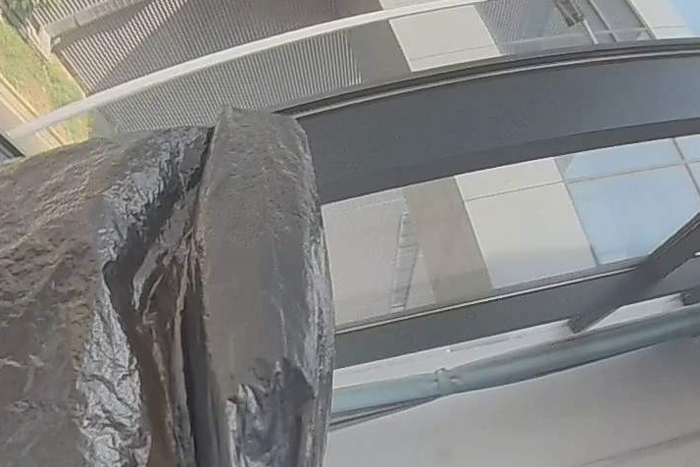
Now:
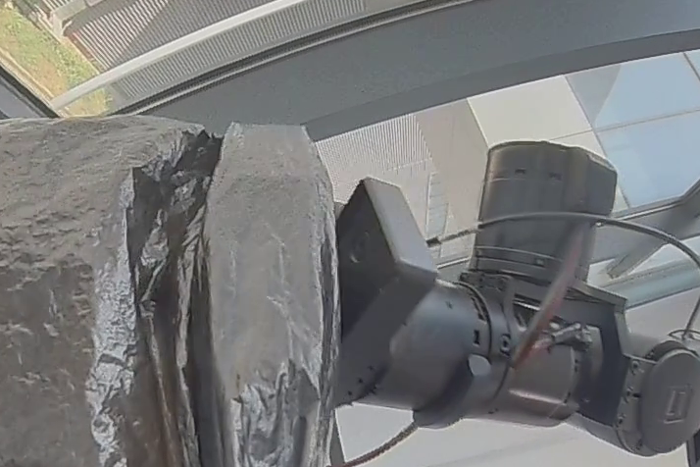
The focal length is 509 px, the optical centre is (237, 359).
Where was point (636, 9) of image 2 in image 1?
[609, 98]
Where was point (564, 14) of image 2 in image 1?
[538, 101]
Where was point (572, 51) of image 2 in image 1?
[542, 139]
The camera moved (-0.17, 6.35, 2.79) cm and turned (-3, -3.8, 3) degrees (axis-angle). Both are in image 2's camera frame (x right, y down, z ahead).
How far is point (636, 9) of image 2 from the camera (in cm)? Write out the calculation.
Same point in image 1: (609, 98)
Lens distortion: too large to triangulate
Depth by eye: about 60.5 cm
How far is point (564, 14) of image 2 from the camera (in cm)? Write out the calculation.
Same point in image 1: (538, 101)
Lens distortion: too large to triangulate
Depth by eye: about 64.5 cm
